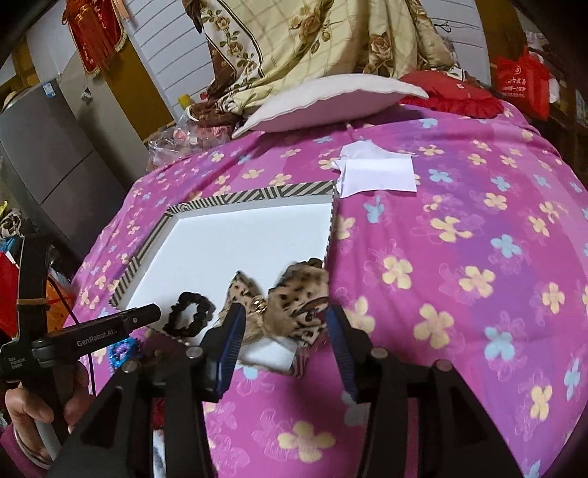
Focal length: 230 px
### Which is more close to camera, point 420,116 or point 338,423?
That would be point 338,423.

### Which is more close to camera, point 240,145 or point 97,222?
That would be point 240,145.

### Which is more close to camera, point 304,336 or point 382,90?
That would be point 304,336.

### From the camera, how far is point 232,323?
Its depth is about 9.9 cm.

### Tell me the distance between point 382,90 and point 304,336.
About 45.8 cm.

